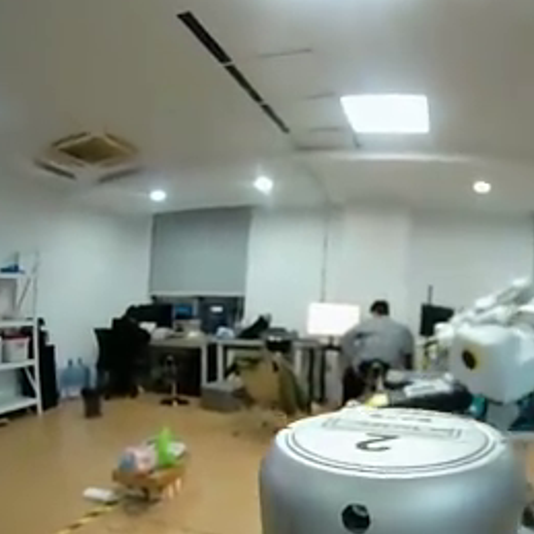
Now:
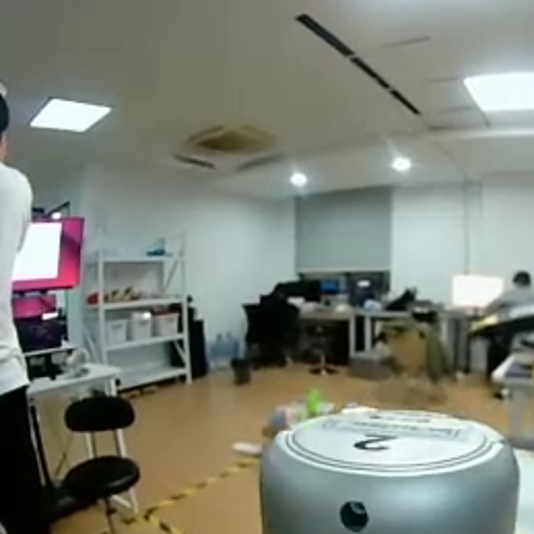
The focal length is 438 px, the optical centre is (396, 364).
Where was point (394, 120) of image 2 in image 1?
[262, 136]
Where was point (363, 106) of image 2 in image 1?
[232, 120]
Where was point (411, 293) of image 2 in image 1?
[264, 321]
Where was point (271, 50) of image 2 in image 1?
[146, 51]
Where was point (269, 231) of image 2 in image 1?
[123, 250]
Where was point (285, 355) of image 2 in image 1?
[137, 384]
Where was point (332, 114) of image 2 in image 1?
[199, 127]
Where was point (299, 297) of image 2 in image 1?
[151, 323]
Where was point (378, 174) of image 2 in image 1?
[239, 193]
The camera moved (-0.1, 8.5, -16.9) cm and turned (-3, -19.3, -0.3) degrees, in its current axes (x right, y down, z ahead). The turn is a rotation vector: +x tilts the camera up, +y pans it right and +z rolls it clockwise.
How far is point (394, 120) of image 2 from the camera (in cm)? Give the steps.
Same point in image 1: (262, 136)
Lens distortion: too large to triangulate
Depth by eye ≈ 352.9 cm
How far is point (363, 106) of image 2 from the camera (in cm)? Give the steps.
Same point in image 1: (232, 120)
Lens distortion: too large to triangulate
Depth by eye ≈ 321.2 cm
